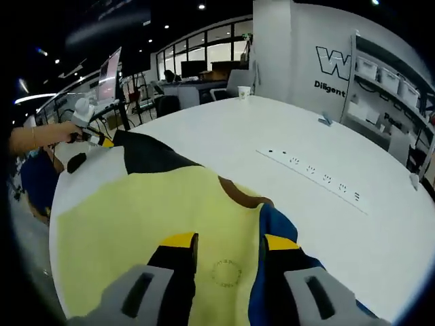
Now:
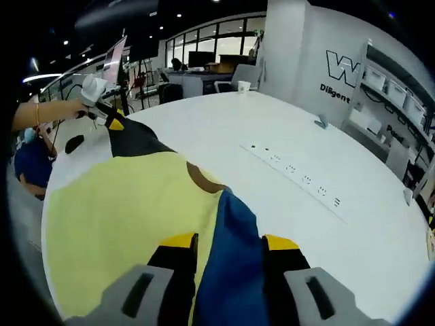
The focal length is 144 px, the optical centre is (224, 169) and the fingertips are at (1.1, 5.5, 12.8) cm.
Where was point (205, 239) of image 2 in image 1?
[251, 257]
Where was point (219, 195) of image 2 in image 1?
[259, 209]
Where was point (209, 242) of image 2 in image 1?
[255, 260]
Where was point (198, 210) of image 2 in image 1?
[238, 225]
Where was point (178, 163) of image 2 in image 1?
[208, 178]
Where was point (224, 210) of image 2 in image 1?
[265, 224]
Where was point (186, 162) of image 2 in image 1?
[218, 177]
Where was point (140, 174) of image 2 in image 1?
[162, 191]
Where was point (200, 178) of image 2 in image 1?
[236, 193]
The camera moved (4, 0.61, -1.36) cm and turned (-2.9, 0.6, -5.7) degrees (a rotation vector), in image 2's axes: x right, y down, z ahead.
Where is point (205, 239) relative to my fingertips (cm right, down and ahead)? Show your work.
In image 1: (251, 257)
Lens distortion: too large to triangulate
Depth by eye ~ 15.9 cm
Right of the camera ~ -2.3 cm
Down from the camera ~ 8.5 cm
Offset = (right, down, depth) - fingertips = (-2.3, 8.5, 15.9) - (1.1, 5.5, 12.8) = (-3.4, 3.0, 3.1) cm
Between the fingers? no
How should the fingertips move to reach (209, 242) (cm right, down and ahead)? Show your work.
In image 1: (255, 260)
Lens distortion: too large to triangulate
Depth by eye ~ 15.5 cm
Right of the camera ~ -1.9 cm
Down from the camera ~ 8.8 cm
Offset = (right, down, depth) - fingertips = (-1.9, 8.8, 15.5) - (1.1, 5.5, 12.8) = (-3.0, 3.3, 2.7) cm
Between the fingers? no
